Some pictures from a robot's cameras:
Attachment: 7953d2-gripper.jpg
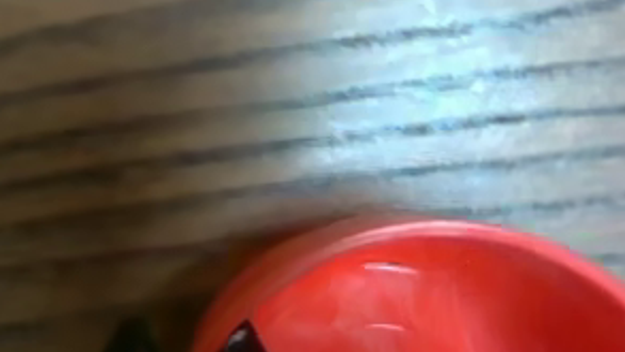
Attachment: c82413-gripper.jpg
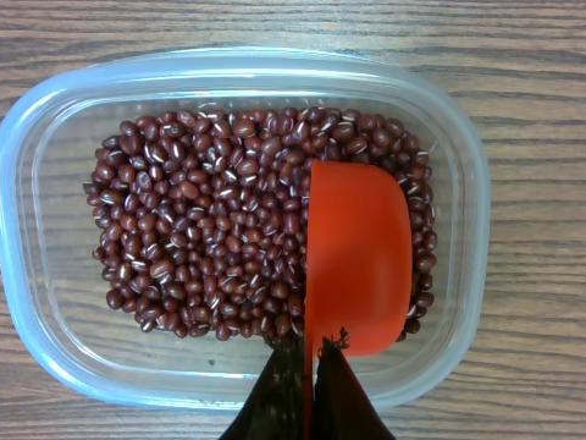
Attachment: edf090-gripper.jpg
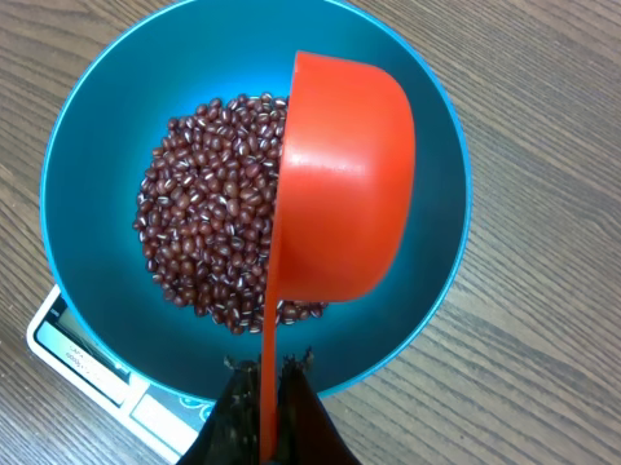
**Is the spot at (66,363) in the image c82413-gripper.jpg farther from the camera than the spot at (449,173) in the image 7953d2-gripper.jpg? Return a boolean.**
True

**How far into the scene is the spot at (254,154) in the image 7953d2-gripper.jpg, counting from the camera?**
10 centimeters.

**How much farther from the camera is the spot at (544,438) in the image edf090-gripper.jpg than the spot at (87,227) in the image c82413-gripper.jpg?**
4 centimeters.

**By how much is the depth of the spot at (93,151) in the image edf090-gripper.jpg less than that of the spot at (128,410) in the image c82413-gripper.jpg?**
5 centimeters.

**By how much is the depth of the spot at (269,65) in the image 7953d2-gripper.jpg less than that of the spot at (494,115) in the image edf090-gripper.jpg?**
17 centimeters.

